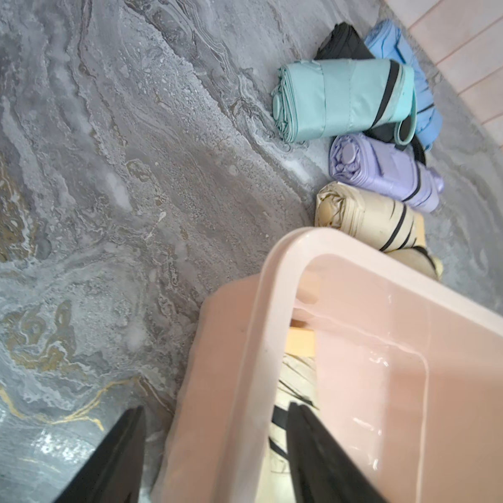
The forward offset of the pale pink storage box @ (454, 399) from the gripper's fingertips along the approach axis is 0.11 m.
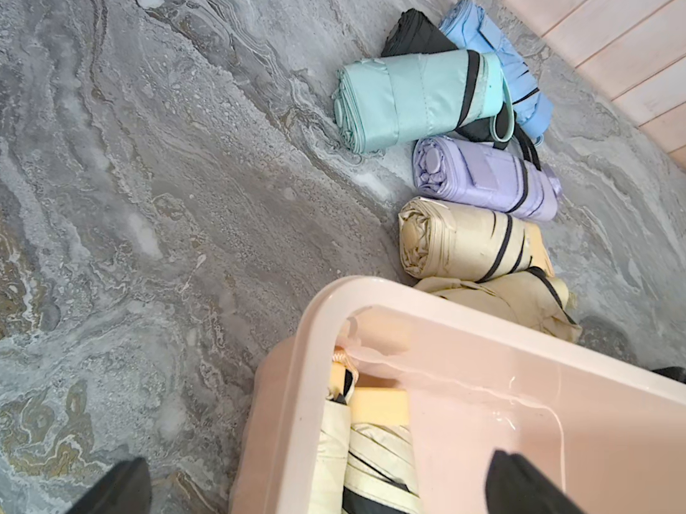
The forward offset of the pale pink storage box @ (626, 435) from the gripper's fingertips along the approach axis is 0.13 m.
